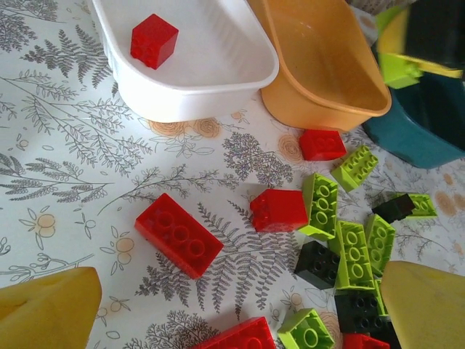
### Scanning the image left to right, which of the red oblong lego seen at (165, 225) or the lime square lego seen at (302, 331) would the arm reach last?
the lime square lego

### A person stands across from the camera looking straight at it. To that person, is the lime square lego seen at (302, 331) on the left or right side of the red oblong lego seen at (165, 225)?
left

